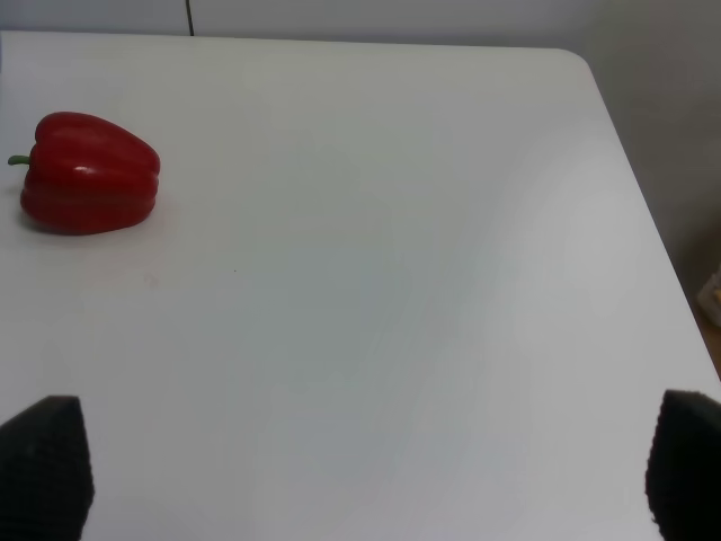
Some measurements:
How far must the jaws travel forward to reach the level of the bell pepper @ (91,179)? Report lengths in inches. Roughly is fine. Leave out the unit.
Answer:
14
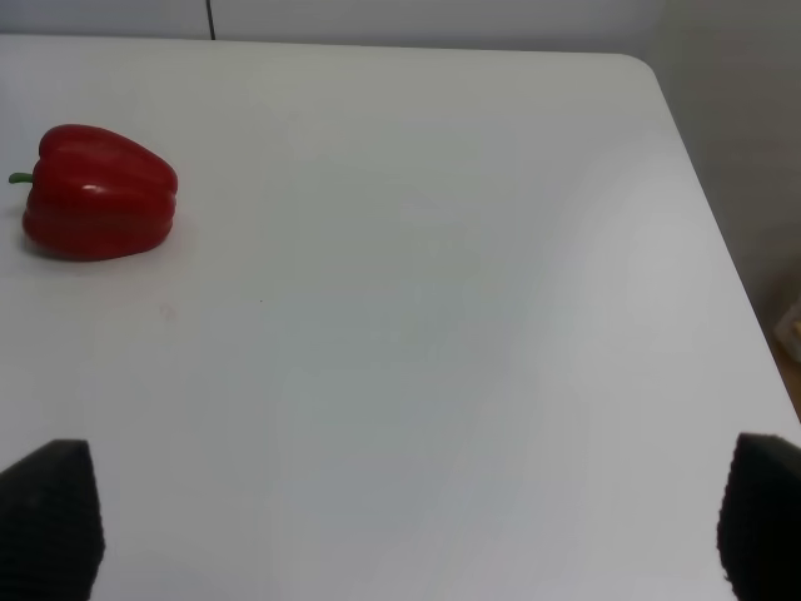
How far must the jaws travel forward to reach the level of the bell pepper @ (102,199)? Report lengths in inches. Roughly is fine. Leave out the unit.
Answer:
14
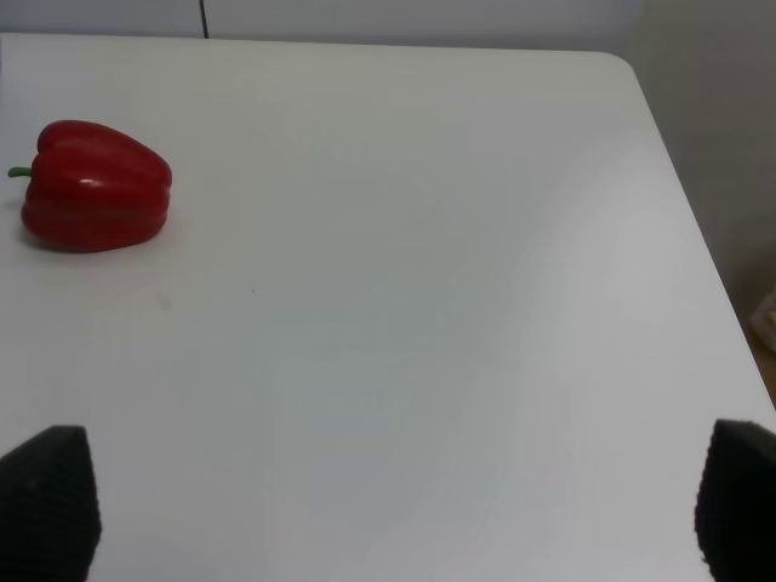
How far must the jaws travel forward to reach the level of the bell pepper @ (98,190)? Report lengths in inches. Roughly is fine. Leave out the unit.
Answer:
14
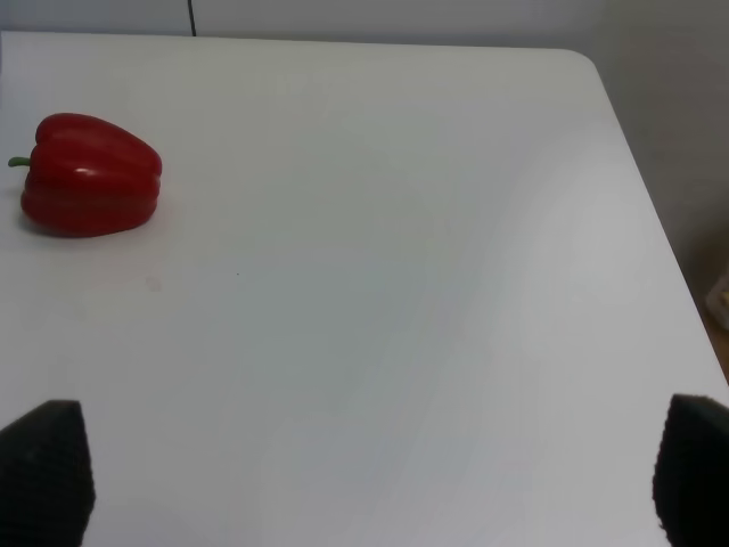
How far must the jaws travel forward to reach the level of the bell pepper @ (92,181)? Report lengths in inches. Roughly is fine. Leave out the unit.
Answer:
14
